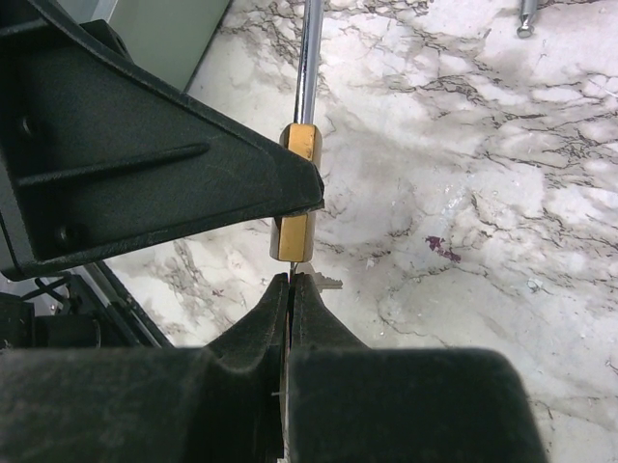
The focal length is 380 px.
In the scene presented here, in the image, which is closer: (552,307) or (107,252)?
(107,252)

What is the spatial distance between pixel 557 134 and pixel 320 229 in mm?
165

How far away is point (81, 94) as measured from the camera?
4.13 inches

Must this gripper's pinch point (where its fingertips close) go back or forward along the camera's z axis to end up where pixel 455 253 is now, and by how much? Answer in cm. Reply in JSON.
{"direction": "forward", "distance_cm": 8.7}

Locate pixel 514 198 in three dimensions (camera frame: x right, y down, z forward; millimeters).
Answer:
(119, -21, 221)

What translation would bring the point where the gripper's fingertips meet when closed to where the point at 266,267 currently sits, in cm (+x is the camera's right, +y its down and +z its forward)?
(-3.2, 0.9, 16.8)

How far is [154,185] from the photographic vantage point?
110mm

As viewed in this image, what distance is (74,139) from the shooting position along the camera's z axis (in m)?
0.11

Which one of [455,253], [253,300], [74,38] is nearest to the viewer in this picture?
[74,38]

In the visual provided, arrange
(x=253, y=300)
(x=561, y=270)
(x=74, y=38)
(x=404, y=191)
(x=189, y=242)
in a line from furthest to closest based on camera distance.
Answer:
(x=189, y=242) → (x=253, y=300) → (x=404, y=191) → (x=561, y=270) → (x=74, y=38)

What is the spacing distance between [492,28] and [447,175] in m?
0.10

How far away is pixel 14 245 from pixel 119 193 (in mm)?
28

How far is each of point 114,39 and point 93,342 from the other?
35.6 cm

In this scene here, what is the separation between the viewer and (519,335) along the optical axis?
0.21 meters

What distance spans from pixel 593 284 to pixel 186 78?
1.303 feet

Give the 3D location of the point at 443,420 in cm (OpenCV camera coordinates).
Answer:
(1.1, 1.6, 3.2)

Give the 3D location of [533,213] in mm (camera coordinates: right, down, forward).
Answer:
(127, -12, 215)

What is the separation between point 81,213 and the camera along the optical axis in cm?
10.7

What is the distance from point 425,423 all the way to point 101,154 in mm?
110

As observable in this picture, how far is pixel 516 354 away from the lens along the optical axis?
0.21 meters

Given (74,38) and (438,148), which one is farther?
(438,148)

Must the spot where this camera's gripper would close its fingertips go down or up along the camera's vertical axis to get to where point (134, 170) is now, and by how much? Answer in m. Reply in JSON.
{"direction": "up", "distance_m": 0.038}

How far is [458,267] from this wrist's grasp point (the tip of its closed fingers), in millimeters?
129

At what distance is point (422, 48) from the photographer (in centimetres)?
26.6

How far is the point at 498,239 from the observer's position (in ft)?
0.73

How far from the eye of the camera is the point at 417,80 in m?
0.27

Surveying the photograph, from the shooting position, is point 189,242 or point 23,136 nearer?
point 23,136
